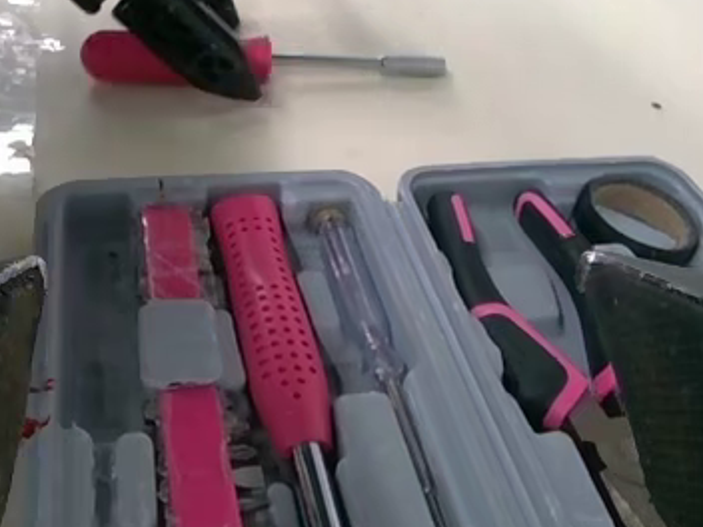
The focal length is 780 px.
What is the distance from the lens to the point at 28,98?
1.095ft

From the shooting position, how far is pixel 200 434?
20.1 centimetres

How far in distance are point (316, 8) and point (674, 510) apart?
0.392 metres

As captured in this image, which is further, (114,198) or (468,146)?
(468,146)

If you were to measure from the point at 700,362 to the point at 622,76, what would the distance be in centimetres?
37.7

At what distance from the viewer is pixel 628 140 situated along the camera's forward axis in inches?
15.05

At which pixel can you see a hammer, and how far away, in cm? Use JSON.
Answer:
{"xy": [272, 336], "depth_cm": 22.5}

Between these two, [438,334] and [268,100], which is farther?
[268,100]

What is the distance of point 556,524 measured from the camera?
19.7 centimetres

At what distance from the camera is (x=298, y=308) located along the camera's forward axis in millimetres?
237

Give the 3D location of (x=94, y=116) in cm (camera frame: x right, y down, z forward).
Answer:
(-11.4, -6.5, 33.3)

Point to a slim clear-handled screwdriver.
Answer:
(368,352)

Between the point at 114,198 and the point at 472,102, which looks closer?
the point at 114,198

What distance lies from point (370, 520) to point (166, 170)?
176mm

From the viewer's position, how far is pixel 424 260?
25.9cm

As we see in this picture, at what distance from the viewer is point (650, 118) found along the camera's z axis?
39.9 cm

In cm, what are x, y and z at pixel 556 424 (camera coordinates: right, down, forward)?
(5.5, 4.4, 22.5)

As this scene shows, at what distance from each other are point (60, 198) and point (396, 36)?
23.5 cm

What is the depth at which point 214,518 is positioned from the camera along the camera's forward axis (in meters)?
0.187
